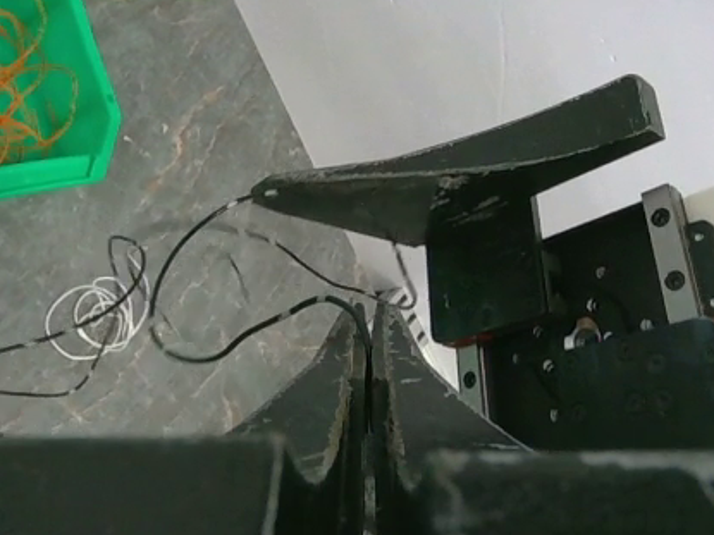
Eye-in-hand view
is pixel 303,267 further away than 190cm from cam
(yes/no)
no
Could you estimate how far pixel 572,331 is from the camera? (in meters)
approx. 0.218m
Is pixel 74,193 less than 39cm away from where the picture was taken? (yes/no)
no
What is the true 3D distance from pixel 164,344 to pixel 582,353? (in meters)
approx. 0.497m
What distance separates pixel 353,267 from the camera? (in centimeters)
approx. 86.6cm
